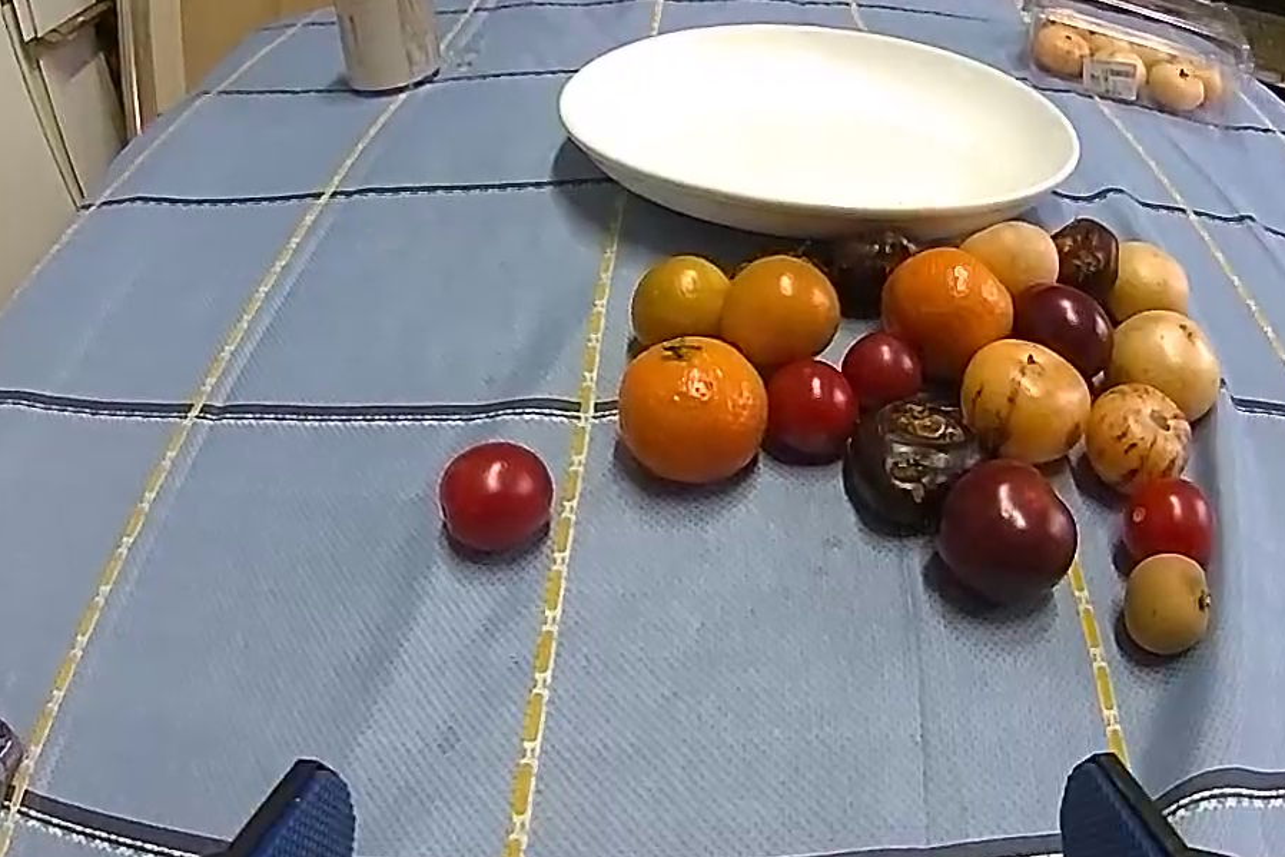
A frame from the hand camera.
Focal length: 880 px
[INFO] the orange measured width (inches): 1.8
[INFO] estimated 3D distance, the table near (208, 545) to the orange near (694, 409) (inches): 6.6
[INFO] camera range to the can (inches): 18.4
